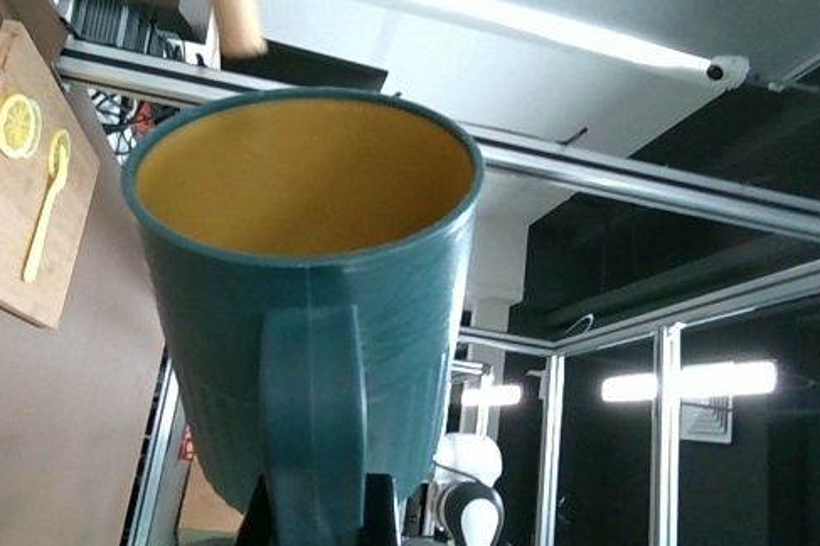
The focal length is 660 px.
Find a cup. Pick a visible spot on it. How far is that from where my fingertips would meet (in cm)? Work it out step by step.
Where the fingertips would meet: pixel (324, 510), depth: about 16.4 cm
Cup: pixel (305, 214), depth: about 18.6 cm
Ahead = object depth - fingertip depth = 18.6 - 16.4 = 2.2 cm
Right of the fingertips: about -0.7 cm
Down from the fingertips: about -7.6 cm
Total distance = sqrt(ahead^2 + right^2 + down^2) = sqrt(2.2^2 + (-0.7)^2 + (-7.6)^2) = 7.9 cm
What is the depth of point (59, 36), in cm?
69.8
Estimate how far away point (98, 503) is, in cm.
136.5
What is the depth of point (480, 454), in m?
1.103
